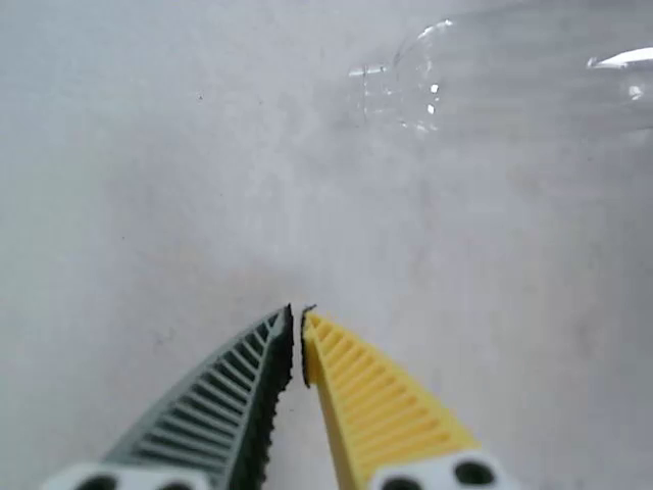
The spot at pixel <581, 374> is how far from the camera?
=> 13.8 cm.
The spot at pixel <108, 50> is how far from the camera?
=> 22.4 cm.
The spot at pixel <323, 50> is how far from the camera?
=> 19.3 cm.
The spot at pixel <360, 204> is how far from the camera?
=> 17.0 cm.
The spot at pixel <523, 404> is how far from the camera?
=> 13.9 cm.
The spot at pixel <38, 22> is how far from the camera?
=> 24.3 cm.
